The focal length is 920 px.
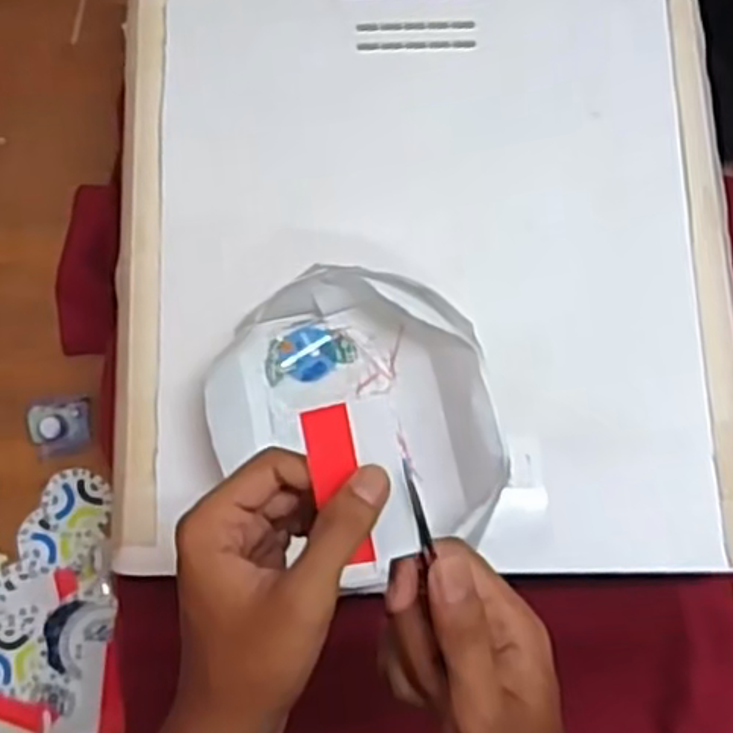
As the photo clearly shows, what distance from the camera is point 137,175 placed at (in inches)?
24.24

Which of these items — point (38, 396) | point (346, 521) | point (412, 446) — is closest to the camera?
point (346, 521)

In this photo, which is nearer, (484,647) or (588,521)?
(484,647)

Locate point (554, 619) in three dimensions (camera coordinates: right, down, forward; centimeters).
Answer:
(13.1, 18.0, 67.4)

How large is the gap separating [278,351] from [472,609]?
248 mm

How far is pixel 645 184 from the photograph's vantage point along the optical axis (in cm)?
63.7

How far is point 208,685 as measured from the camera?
1.193 feet

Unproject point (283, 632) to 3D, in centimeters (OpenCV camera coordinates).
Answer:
(-3.4, 10.5, 36.3)

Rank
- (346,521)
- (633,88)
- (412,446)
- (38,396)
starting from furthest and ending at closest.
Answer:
(38,396), (633,88), (412,446), (346,521)

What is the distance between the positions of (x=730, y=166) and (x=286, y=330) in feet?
1.526

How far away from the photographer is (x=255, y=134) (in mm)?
619

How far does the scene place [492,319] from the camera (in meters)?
0.609

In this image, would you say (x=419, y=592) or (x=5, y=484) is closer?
(x=419, y=592)

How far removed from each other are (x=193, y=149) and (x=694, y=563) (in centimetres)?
41.2

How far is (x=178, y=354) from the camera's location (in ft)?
1.915

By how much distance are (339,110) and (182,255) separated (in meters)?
0.148

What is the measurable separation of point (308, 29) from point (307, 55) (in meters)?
0.020

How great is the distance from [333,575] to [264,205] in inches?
12.32

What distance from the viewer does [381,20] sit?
651 mm

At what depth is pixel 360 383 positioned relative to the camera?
58.4 centimetres

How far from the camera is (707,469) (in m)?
0.594

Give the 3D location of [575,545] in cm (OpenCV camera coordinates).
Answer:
(12.3, 10.7, 56.9)

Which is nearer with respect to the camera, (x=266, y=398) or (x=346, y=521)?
(x=346, y=521)
